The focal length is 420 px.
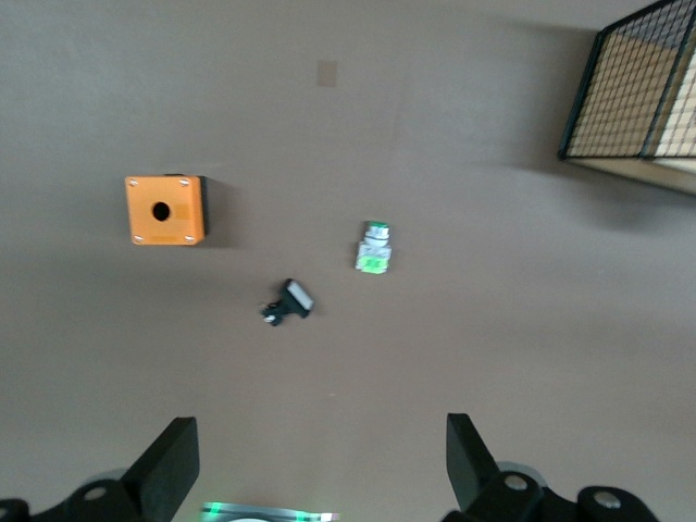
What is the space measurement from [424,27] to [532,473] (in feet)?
2.19

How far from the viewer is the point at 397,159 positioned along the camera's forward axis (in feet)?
1.75

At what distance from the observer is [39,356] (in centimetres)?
57.3

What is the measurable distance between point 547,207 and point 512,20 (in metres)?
0.23

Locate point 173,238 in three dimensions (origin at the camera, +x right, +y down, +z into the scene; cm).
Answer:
(-20.5, -3.1, 48.5)

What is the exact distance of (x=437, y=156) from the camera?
535 millimetres

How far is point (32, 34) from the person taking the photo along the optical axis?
18.71 inches

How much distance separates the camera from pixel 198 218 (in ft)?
1.61

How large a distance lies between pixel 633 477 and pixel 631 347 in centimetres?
23.7

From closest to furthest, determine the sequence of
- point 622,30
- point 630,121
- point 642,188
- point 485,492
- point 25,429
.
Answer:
point 485,492 < point 630,121 < point 622,30 < point 642,188 < point 25,429

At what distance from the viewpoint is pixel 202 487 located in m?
0.64

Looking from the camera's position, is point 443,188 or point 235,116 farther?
point 443,188

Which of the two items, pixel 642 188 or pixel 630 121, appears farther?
pixel 642 188

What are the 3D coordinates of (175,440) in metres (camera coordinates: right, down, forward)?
(-0.055, 0.055, 0.131)

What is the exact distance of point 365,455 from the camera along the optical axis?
2.104ft

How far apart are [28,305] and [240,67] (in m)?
0.42

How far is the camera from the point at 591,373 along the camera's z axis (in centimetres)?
62.7

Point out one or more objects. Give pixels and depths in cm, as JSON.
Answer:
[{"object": "small black-and-white switch", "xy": [289, 303], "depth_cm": 54.0}, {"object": "green-capped button", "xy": [374, 247], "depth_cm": 53.5}]
